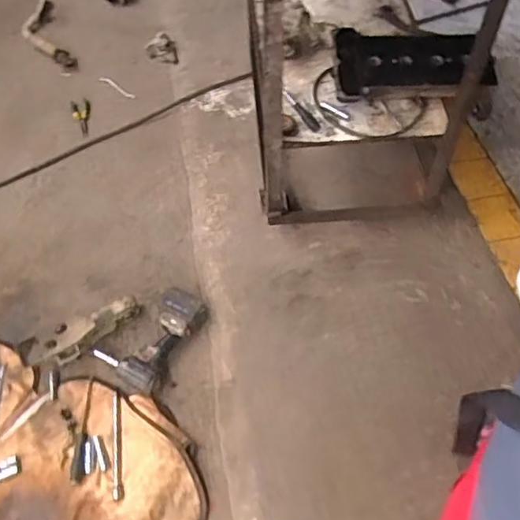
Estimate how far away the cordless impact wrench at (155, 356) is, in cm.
153.8
